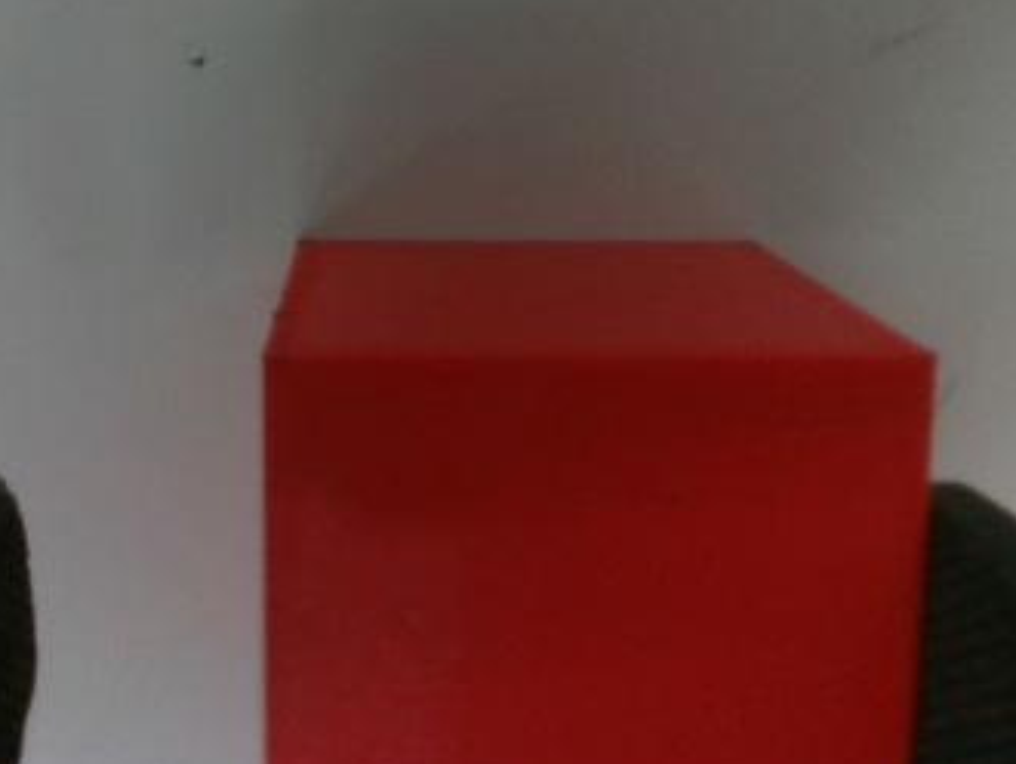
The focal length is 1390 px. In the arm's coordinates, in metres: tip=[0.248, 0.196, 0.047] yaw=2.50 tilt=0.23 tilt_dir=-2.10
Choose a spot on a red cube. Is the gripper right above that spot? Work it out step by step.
Red cube: pixel (589, 506)
Going straight down, the gripper lands at: (453, 596)
Gap right in the picture: about 0.010 m
Gap up in the picture: about 0.011 m
Picture right, in the arm's axes = (cos(yaw), sin(yaw)) = (cos(2.50), sin(2.50)) = (-0.801, 0.598)
Picture up, in the arm's axes = (-sin(yaw), cos(yaw)) = (-0.598, -0.801)
Move = gap right * picture right + gap up * picture up = 0.010 * (-0.801, 0.598) + 0.011 * (-0.598, -0.801) = (-0.015, -0.003) m
New position = tip + move = (0.248, 0.196) + (-0.015, -0.003) = (0.233, 0.193) m
Distance to move = sqrt((-0.015)^2 + (-0.003)^2) = 0.015 m
Lined up (within 0.02 m)? 0.015 < 0.02, so yes
